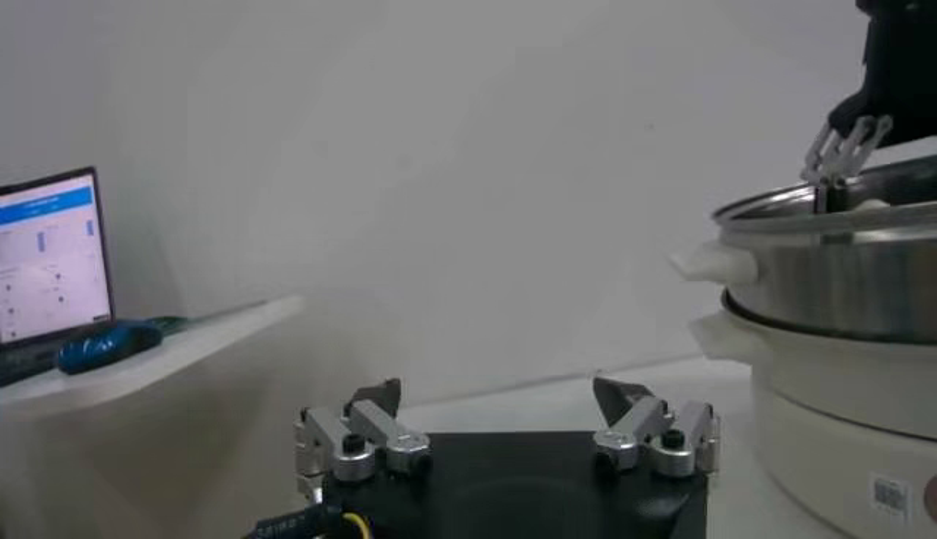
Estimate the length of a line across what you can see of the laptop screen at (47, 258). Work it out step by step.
Actual span ≈ 23.2 cm
Edges: (37, 180), (58, 331)
Apparent span = sqrt((58 - 37)^2 + (331 - 180)^2) = 152 px
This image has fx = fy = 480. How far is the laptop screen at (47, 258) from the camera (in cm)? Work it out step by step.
Depth = focal length * actual span / apparent span = 480 * 23.2 / 152 = 73.3 cm
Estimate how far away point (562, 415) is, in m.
0.597
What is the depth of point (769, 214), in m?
0.443
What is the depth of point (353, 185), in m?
0.719
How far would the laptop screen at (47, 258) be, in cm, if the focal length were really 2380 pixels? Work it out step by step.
Depth = focal length * actual span / apparent span = 2380 * 23.2 / 152 = 363.3 cm
